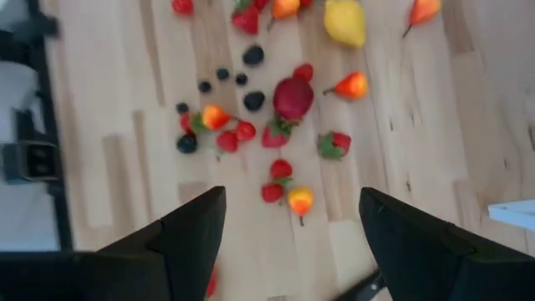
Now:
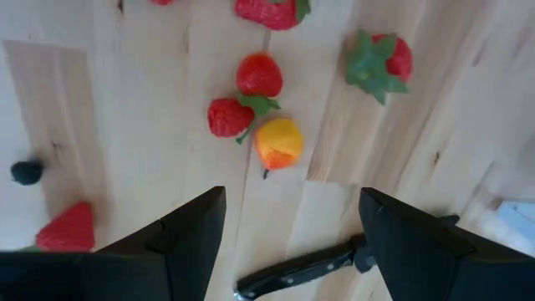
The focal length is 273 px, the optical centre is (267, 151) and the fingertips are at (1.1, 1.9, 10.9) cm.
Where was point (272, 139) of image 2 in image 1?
[294, 195]
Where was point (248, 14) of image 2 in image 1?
[268, 144]
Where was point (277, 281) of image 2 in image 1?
out of view
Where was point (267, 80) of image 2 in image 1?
[283, 168]
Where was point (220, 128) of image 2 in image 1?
[268, 198]
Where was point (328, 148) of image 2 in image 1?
[333, 197]
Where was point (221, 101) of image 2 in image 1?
[265, 185]
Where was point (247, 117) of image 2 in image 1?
[280, 189]
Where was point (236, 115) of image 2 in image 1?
[274, 189]
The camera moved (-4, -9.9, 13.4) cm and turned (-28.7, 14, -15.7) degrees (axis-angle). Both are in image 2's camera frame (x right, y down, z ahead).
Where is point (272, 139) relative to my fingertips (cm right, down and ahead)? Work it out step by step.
Match in image 1: (294, 195)
Lens distortion: small
Corrected for the turn = (294, 195) rotated by (28.7, -14, 15.7) degrees = (232, 51)
Shift in y = 51 - 139 = -88 px
Pixels from centre = 51 - 151 = -100 px
Depth = (focal length * move down - pixels from centre * move ahead) / shift = (273 * (-9.9) - (-100) * 13.4) / (-88) = (-2702.7 - (-1340)) / (-88) = -1362.7 / (-88) = 15.5 cm
Right of the camera = (x - centre x) * depth / focal length = (272 - 267) * 15.5 / 273 = 0.3 cm
Down from the camera = (y - centre y) * depth / focal length = (139 - 151) * 15.5 / 273 = -0.7 cm
Offset = (right, down, depth) - fingertips = (0.3, -0.7, 15.5) - (1.1, 1.9, 10.9) = (-0.8, -2.6, 4.6) cm
Would closing now pinch that exact spot? no
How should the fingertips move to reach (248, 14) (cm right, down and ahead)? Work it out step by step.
Match in image 1: (268, 144)
Lens distortion: small
Corrected for the turn = (268, 144) rotated by (28.7, -14, 15.7) degrees = (218, -19)
Shift in y = -19 - 14 = -33 px
Pixels from centre = -19 - 151 = -170 px
Depth = (focal length * move down - pixels from centre * move ahead) / shift = (273 * (-9.9) - (-170) * 13.4) / (-33) = (-2702.7 - (-2278)) / (-33) = -424.7 / (-33) = 12.9 cm
Right of the camera = (x - centre x) * depth / focal length = (248 - 267) * 12.9 / 273 = -0.9 cm
Down from the camera = (y - centre y) * depth / focal length = (14 - 151) * 12.9 / 273 = -6.5 cm
Offset = (right, down, depth) - fingertips = (-0.9, -6.5, 12.9) - (1.1, 1.9, 10.9) = (-2.0, -8.4, 2.0) cm
Would closing now pinch that exact spot? no
